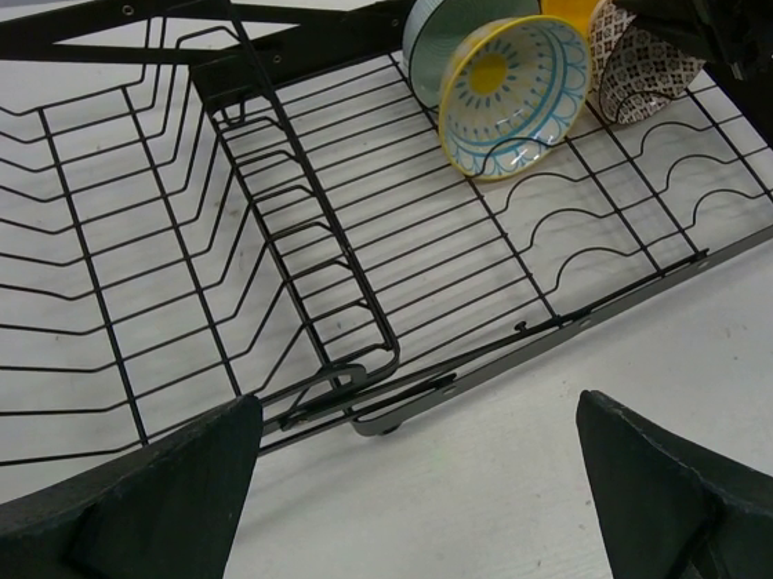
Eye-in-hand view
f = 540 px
**Hey, is the hand aimed at the yellow-and-blue patterned bowl at x=514, y=76 to within about 4 cm? True or false?**
false

**How far does the hand have to reach forward to get level with the yellow-and-blue patterned bowl at x=514, y=76? In cm, please.**
31.7

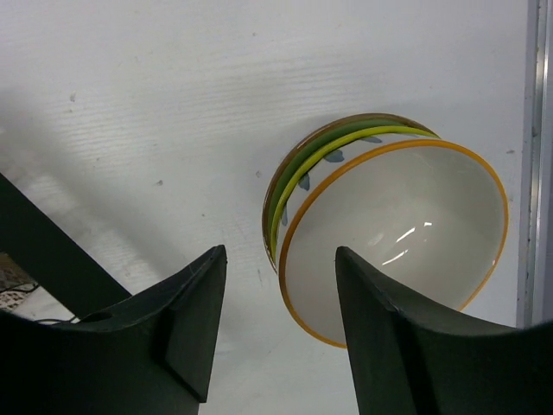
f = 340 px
**How far does the hand have to reach forward to get level with the metal rail at x=537, y=164? In cm, please.**
12.4

